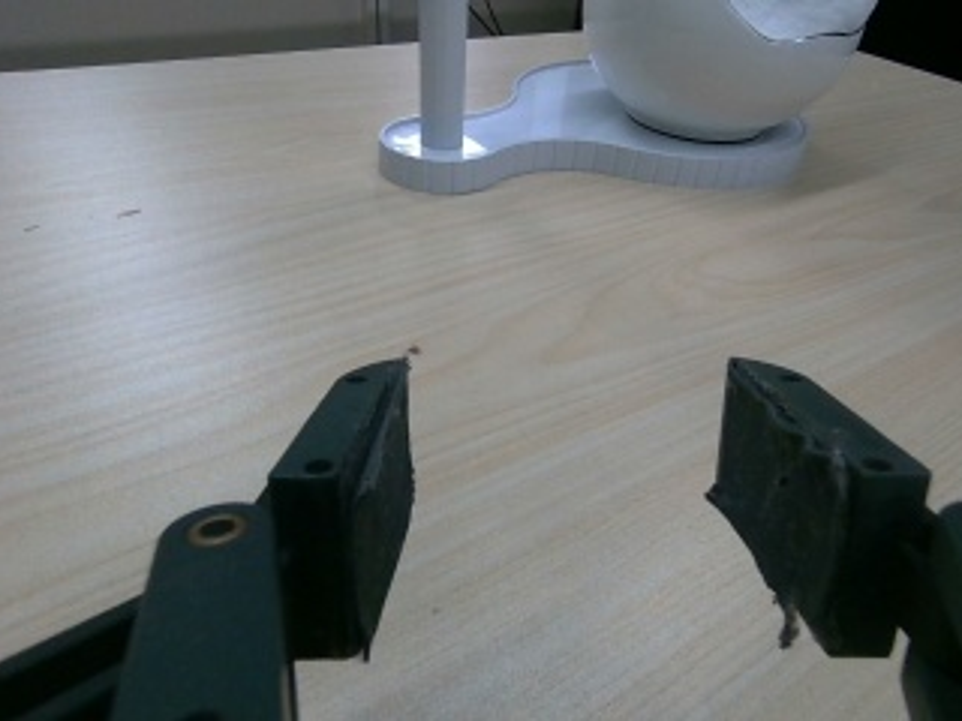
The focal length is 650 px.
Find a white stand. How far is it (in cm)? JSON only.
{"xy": [563, 127], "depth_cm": 32.8}
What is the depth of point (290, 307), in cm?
21.5
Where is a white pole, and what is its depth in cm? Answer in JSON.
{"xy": [437, 34], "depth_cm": 26.8}
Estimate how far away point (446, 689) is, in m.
0.124
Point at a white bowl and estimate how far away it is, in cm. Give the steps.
Pixel: (710, 82)
Opposite edges: (599, 70), (843, 70)
Span in pixels = 843 − 599 = 244 px
Actual span ≈ 11.3 cm
Depth = focal length × actual span ÷ span in pixels = 650 × 11.3 ÷ 244 = 30.1 cm
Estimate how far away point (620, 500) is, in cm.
16.5
